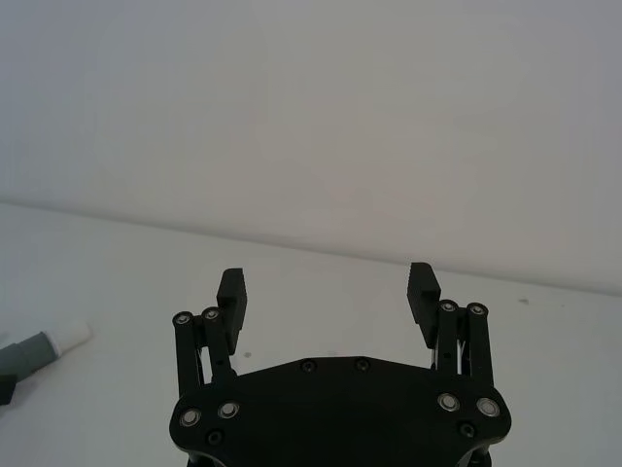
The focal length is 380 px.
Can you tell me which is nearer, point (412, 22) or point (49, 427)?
point (49, 427)

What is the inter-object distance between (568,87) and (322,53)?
0.24 m

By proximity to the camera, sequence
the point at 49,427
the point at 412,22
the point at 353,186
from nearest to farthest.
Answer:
the point at 49,427, the point at 412,22, the point at 353,186

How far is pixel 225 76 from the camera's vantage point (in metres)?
0.42

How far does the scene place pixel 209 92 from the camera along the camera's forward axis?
1.438 ft

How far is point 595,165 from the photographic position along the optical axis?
0.39 m

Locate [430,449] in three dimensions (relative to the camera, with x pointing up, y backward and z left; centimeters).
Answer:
(-5.4, -9.4, -2.9)

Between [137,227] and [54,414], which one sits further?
[137,227]

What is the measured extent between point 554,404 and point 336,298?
0.21 m

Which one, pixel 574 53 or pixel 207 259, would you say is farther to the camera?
pixel 207 259

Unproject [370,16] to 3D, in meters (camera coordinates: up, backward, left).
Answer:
(0.209, -0.365, -0.056)

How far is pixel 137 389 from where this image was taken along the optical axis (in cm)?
30.7

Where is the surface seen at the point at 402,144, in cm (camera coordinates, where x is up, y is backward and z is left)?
(9.7, -41.7, -9.8)

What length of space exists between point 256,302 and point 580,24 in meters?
0.40

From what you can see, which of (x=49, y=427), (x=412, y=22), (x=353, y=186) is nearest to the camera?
(x=49, y=427)

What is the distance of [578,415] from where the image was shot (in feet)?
1.00

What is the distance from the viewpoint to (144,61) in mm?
439

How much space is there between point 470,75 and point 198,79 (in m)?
0.29

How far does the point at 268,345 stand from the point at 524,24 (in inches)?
14.78

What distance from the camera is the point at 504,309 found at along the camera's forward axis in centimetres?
40.4

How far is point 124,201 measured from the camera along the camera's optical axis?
0.55 metres

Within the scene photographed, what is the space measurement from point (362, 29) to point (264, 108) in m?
0.13

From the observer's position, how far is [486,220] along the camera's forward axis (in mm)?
441
